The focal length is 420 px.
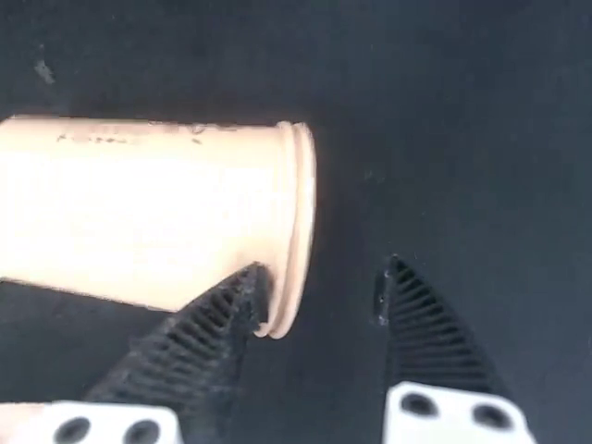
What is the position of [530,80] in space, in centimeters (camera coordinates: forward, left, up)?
(19.0, -10.8, 6.1)

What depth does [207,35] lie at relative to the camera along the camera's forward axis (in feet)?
0.517

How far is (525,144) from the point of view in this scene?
197mm

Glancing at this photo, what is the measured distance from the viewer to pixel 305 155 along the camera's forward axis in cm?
13.6

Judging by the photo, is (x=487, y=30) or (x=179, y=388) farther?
(x=487, y=30)

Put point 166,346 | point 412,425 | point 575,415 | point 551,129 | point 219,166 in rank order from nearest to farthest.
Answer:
point 412,425, point 166,346, point 219,166, point 551,129, point 575,415

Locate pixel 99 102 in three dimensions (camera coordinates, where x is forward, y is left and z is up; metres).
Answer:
(0.155, 0.070, 0.042)

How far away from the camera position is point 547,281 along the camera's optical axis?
216 millimetres

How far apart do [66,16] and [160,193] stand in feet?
0.250

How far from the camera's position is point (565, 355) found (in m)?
0.230

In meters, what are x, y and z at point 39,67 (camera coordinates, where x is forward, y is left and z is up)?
(0.148, 0.088, 0.053)

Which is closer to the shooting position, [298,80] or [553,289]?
[298,80]

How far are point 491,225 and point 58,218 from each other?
182 millimetres

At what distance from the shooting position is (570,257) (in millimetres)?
216

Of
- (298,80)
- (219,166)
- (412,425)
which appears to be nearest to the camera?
(412,425)

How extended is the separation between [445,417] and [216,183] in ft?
0.286

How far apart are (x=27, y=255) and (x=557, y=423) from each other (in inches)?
11.06

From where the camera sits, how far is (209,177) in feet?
0.425

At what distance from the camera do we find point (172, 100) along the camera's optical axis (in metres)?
0.160

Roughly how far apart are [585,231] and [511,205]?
4.8cm

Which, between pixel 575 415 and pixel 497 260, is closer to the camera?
pixel 497 260

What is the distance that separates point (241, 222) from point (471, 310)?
0.139 m

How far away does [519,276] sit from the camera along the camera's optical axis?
0.212 metres
